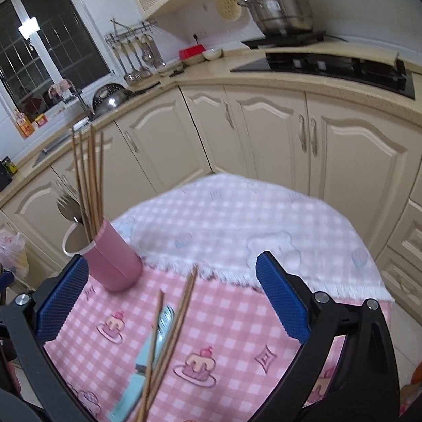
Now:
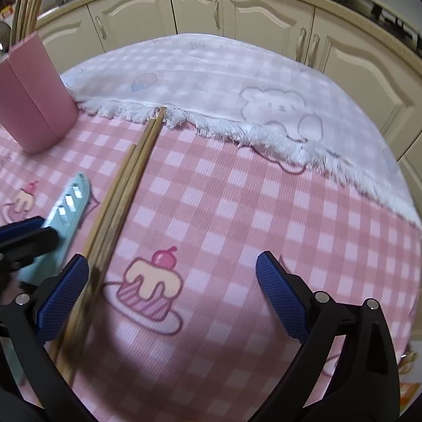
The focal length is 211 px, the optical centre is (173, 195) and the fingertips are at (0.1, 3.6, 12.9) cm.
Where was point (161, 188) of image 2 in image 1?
[202, 317]
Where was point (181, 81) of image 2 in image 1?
[207, 239]
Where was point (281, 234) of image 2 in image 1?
[267, 334]
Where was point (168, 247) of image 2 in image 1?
[207, 347]
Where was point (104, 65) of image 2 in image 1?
[151, 218]
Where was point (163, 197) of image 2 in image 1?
[204, 322]
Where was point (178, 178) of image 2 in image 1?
[210, 311]
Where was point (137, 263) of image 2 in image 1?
[192, 356]
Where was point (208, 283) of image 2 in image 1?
[228, 361]
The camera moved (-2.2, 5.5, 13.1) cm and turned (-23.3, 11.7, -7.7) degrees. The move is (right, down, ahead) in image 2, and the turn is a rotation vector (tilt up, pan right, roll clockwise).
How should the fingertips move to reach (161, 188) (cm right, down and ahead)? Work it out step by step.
Match in image 1: (202, 317)
Lens distortion: too large to triangulate
Estimated depth ≈ 14.5 cm
Right of the camera = (x - centre x) · depth / focal length = (161 - 173) · 14.5 / 211 = -0.8 cm
Down from the camera = (y - centre y) · depth / focal length = (188 - 195) · 14.5 / 211 = -0.5 cm
Offset = (right, down, depth) - fingertips = (-0.8, -0.5, 14.5) - (0.1, 3.6, 12.9) = (-0.9, -4.1, 1.6) cm
Between the fingers? no
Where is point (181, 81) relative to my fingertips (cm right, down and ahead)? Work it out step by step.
Match in image 1: (207, 239)
Lens distortion: too large to triangulate
Estimated depth ≈ 19.6 cm
Right of the camera ≈ 0.8 cm
Down from the camera ≈ -11.8 cm
Offset = (right, down, depth) - fingertips = (0.8, -11.8, 19.6) - (0.1, 3.6, 12.9) = (0.7, -15.4, 6.7) cm
Between the fingers? no
